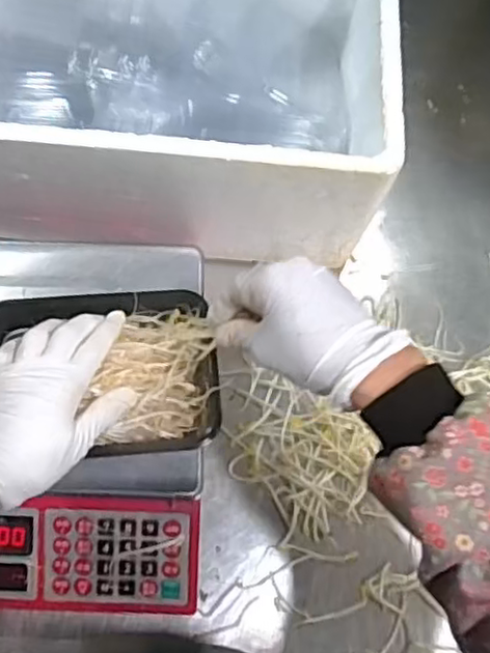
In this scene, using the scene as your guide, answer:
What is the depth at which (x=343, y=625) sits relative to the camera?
2.062 feet

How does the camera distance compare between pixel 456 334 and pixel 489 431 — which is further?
pixel 456 334

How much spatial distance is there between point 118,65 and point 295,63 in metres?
0.208

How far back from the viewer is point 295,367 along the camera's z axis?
419 millimetres

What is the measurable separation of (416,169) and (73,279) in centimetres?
42.7

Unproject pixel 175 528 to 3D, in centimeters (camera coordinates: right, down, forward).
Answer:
(-5.9, 16.3, 57.2)

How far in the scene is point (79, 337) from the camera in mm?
503

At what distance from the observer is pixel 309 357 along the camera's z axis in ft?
1.357

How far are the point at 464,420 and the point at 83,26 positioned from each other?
57.9 centimetres

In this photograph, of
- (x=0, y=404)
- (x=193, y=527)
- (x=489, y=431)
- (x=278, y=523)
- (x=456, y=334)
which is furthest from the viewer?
(x=456, y=334)

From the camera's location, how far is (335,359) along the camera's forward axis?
406 millimetres

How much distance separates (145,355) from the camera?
20.52 inches

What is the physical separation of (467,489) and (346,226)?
0.315 m

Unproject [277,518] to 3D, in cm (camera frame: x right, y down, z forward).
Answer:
(2.6, 17.3, 65.0)

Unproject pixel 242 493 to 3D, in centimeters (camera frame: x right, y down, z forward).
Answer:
(-0.6, 15.3, 65.7)

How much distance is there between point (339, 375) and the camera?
40.4 cm

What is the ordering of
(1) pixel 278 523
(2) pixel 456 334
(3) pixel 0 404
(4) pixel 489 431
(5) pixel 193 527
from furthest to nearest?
(2) pixel 456 334, (1) pixel 278 523, (5) pixel 193 527, (3) pixel 0 404, (4) pixel 489 431

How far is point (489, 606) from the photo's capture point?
0.383 m

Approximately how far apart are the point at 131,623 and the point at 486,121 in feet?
2.227

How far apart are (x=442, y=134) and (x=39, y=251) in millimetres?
496

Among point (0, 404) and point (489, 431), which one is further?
point (0, 404)

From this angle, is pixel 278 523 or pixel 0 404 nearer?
pixel 0 404

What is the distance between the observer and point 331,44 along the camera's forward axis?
2.526ft
